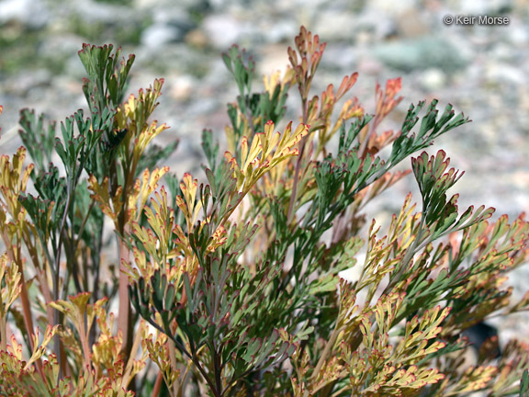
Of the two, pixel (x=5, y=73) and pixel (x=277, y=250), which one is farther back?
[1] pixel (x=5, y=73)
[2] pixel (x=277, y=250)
1
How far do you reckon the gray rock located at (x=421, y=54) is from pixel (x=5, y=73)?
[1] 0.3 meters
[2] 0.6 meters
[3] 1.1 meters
2
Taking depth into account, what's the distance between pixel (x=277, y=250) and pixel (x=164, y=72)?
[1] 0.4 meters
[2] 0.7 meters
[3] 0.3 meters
2
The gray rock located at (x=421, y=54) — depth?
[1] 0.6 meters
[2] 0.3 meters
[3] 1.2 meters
3
